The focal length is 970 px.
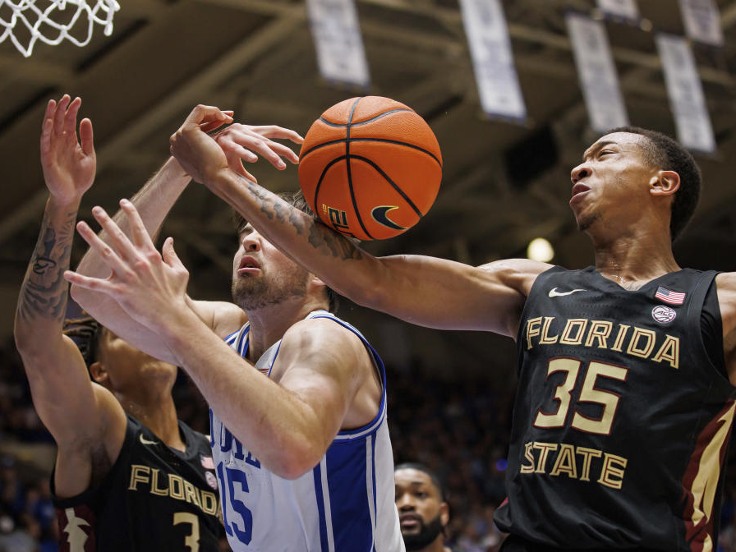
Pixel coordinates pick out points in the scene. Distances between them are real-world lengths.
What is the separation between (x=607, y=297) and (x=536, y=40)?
11.4m

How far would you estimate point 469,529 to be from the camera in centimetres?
1332

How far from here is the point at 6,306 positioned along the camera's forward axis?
56.2 feet

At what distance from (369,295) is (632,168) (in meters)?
1.01

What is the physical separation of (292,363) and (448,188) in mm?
14590

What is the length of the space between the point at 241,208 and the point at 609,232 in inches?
48.4

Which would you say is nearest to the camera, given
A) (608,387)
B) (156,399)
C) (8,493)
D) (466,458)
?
(608,387)

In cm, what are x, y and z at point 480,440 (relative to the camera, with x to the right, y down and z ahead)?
(218, 317, 1863)

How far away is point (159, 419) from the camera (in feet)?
14.5

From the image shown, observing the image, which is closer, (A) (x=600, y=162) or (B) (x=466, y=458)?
(A) (x=600, y=162)

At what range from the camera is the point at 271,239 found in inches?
120

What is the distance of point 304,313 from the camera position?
3.59 meters

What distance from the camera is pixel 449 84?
46.8 feet

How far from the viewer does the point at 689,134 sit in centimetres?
1259

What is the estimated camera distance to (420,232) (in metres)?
20.4

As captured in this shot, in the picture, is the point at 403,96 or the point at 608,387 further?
the point at 403,96

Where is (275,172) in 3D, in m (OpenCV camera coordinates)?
(-1.51, -1.68, 15.76)

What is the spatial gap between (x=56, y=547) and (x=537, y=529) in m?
8.44

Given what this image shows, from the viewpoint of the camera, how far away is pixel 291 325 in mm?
3545

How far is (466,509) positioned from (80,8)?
41.3 feet

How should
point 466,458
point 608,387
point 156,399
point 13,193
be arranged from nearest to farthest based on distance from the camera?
point 608,387 < point 156,399 < point 13,193 < point 466,458

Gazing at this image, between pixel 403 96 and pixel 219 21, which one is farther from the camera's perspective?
pixel 403 96

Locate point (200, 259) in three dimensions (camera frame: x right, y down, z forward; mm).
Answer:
(-3333, -319, 19238)
